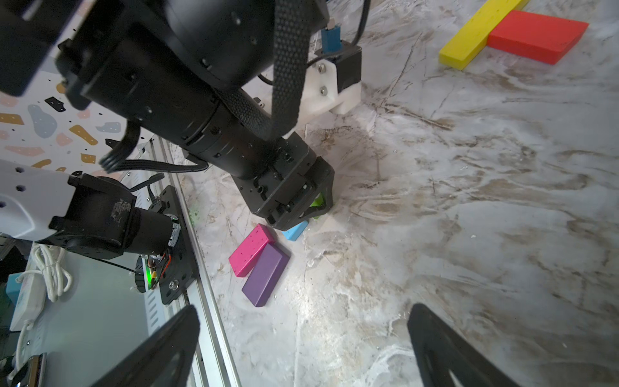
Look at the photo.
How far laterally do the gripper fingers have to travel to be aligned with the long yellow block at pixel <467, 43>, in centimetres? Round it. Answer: right by 17 cm
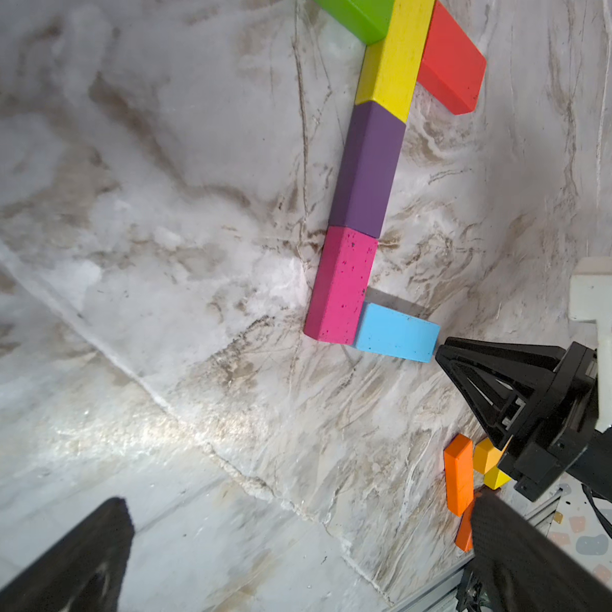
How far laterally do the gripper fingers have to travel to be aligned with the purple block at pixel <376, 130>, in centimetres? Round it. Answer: right by 4 cm
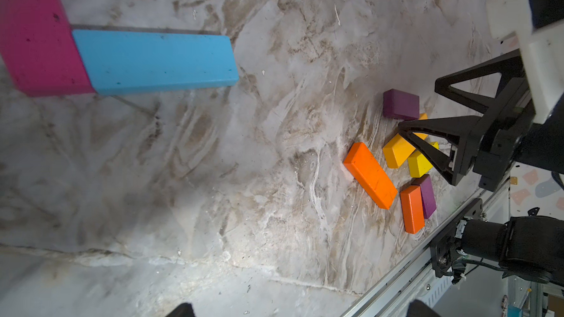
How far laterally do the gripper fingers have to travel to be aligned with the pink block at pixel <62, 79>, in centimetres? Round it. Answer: left by 13 cm
